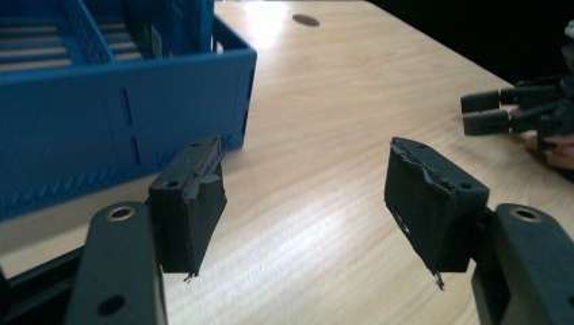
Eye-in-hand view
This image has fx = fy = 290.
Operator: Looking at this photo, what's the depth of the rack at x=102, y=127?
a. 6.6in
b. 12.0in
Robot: a.
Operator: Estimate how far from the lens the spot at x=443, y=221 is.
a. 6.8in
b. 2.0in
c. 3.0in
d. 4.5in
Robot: c.
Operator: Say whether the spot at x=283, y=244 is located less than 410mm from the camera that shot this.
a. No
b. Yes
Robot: b.
